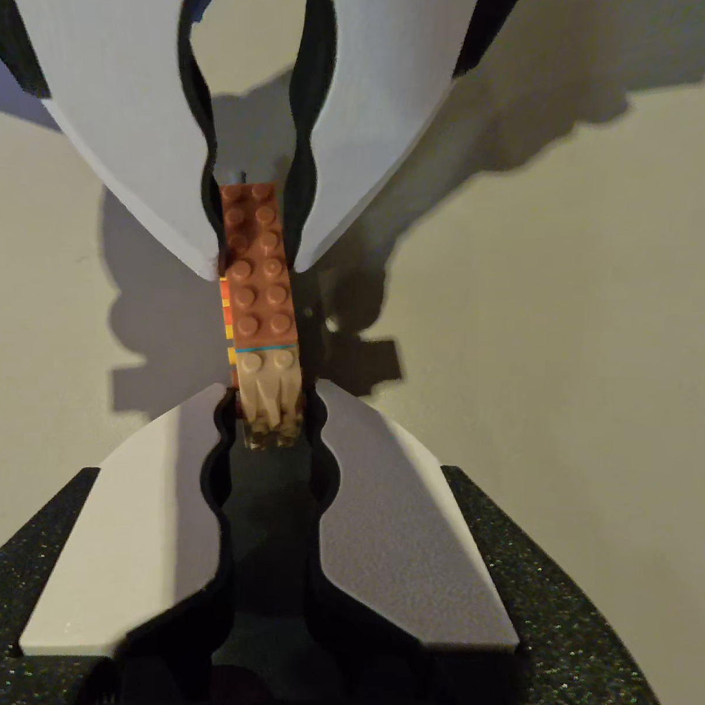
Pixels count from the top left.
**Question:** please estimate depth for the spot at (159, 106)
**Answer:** 79 mm

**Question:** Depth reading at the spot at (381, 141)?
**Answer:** 97 mm

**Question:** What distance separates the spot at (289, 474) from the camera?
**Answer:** 144 mm

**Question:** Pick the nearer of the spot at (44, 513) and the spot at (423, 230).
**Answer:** the spot at (44, 513)

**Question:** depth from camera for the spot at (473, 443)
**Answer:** 162 mm

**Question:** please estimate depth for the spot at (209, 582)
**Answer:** 64 mm

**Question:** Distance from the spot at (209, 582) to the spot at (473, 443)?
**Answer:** 115 mm

